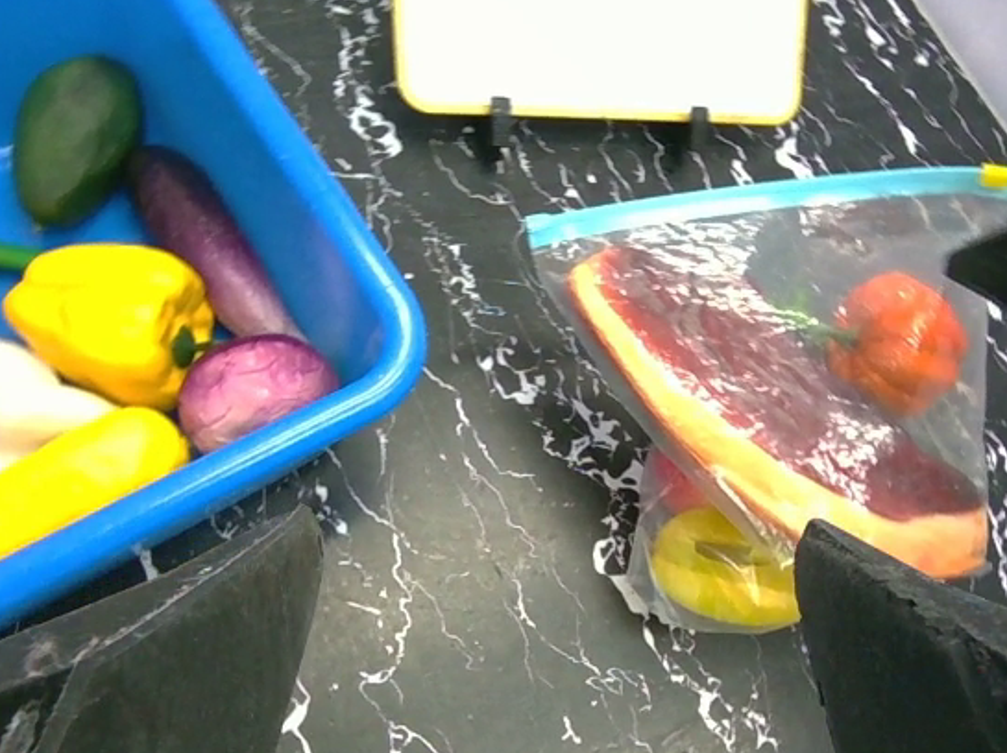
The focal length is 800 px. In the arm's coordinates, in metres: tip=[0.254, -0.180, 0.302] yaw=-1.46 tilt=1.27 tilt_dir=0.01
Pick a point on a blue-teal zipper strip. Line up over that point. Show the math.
Blue-teal zipper strip: at (919, 181)
Spot straight below the gripper: (391, 667)
Offset right in the image ≈ 0.238 m
Offset up in the image ≈ 0.239 m
Image right, in the arm's axes = (cos(yaw), sin(yaw)) = (cos(-1.46), sin(-1.46)) = (0.111, -0.994)
Image up, in the arm's axes = (-sin(yaw), cos(yaw)) = (0.994, 0.111)
Move = offset right · image right + offset up · image up = 0.238 · (0.111, -0.994) + 0.239 · (0.994, 0.111) = (0.264, -0.210) m
Target = tip + move = (0.254, -0.180) + (0.264, -0.210) = (0.518, -0.390) m
Distance to move = √(0.264² + (-0.210)²) = 0.337 m
Lined up before the move (within 0.02 m)? 0.337 ≥ 0.02, so no
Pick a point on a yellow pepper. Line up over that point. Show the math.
Yellow pepper: at (108, 310)
Spot straight below the gripper: (391, 667)
Offset right in the image ≈ -0.149 m
Offset up in the image ≈ 0.147 m
Image right, in the arm's axes = (cos(yaw), sin(yaw)) = (cos(-1.46), sin(-1.46)) = (0.111, -0.994)
Image up, in the arm's axes = (-sin(yaw), cos(yaw)) = (0.994, 0.111)
Move = offset right · image right + offset up · image up = -0.149 · (0.111, -0.994) + 0.147 · (0.994, 0.111) = (0.130, 0.164) m
Target = tip + move = (0.254, -0.180) + (0.130, 0.164) = (0.384, -0.016) m
Distance to move = √(0.130² + 0.164²) = 0.209 m
Lined up before the move (within 0.02 m)? 0.209 ≥ 0.02, so no
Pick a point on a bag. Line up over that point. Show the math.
Bag: at (782, 334)
Spot straight below the gripper: (391, 667)
Offset right in the image ≈ 0.175 m
Offset up in the image ≈ 0.163 m
Image right, in the arm's axes = (cos(yaw), sin(yaw)) = (cos(-1.46), sin(-1.46)) = (0.111, -0.994)
Image up, in the arm's axes = (-sin(yaw), cos(yaw)) = (0.994, 0.111)
Move = offset right · image right + offset up · image up = 0.175 · (0.111, -0.994) + 0.163 · (0.994, 0.111) = (0.181, -0.156) m
Target = tip + move = (0.254, -0.180) + (0.181, -0.156) = (0.435, -0.336) m
Distance to move = √(0.181² + (-0.156)²) = 0.239 m
Lined up before the move (within 0.02 m)? 0.239 ≥ 0.02, so no
